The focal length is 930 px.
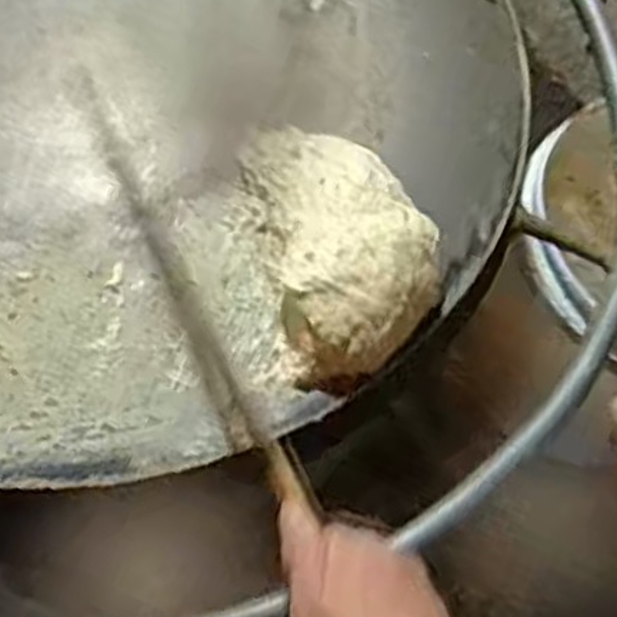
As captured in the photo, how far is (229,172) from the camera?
611 mm

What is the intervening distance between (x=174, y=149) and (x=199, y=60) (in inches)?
3.07

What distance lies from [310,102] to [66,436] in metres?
0.287

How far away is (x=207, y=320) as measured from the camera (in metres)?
0.560

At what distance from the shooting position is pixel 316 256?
0.540 meters

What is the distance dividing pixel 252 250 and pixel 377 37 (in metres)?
0.206

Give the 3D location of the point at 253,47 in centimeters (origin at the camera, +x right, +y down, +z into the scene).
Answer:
(-4.0, -18.6, 66.1)

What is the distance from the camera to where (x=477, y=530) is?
113.5 centimetres

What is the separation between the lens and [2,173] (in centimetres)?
58.3

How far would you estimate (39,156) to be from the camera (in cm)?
59.1

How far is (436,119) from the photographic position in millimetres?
659

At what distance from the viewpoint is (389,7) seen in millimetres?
697

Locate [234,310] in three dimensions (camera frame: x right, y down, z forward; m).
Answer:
(-0.046, 0.001, 0.566)

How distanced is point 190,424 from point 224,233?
5.09 inches

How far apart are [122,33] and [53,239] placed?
0.173 meters

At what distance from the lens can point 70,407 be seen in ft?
1.725

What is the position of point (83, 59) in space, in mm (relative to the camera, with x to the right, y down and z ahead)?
(-156, -173, 630)

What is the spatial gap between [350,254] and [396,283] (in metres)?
0.031
